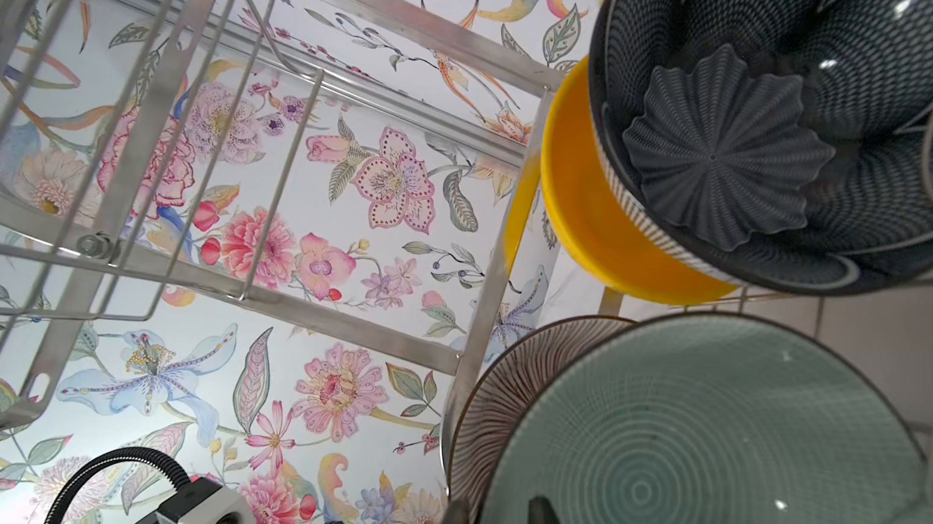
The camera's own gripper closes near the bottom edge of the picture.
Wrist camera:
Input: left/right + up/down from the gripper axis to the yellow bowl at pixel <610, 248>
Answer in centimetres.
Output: 4.9 centimetres to the right / 3.0 centimetres up
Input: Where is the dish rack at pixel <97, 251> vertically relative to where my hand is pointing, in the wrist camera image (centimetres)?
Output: 2.2 centimetres up
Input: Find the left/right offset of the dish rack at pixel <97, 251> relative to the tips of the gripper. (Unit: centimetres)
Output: 17.4 centimetres to the left
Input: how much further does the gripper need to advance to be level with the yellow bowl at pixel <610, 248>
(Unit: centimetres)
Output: 8.8 centimetres
